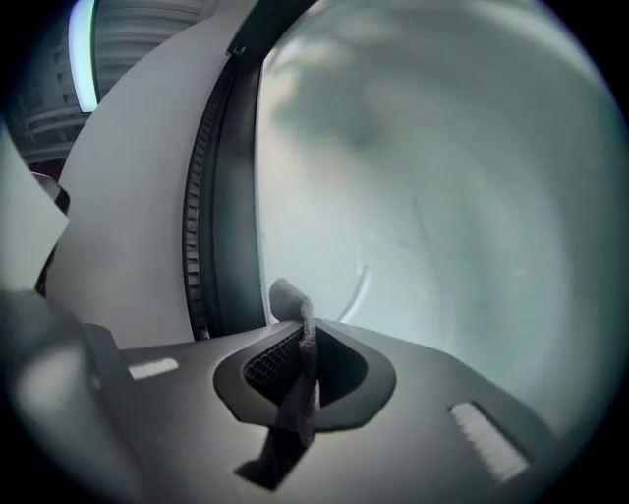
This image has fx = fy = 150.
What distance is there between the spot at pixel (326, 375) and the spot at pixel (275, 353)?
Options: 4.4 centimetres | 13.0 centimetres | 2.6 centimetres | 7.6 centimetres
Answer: 4.4 centimetres
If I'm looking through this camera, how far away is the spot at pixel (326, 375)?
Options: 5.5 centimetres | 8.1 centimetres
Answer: 8.1 centimetres
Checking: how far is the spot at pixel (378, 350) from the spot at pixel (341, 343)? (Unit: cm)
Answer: 2.0 centimetres
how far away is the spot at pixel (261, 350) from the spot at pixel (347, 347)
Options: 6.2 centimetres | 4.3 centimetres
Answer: 4.3 centimetres
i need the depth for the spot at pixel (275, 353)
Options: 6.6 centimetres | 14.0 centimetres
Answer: 6.6 centimetres
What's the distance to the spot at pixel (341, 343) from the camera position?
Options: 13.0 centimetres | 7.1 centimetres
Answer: 7.1 centimetres
